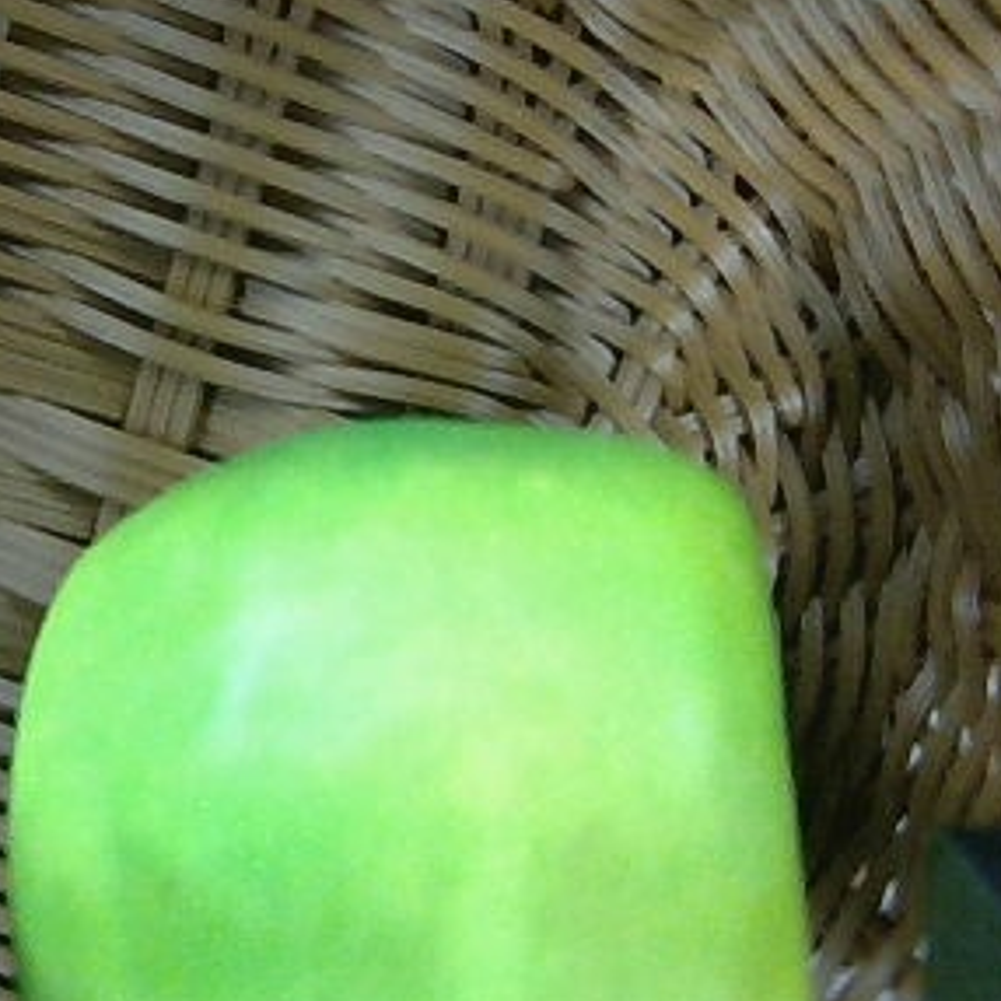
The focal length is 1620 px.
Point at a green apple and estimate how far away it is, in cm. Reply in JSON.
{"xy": [404, 810], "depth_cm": 13.5}
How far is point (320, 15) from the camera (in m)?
0.19
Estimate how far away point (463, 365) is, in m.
0.19
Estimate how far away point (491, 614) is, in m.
0.14
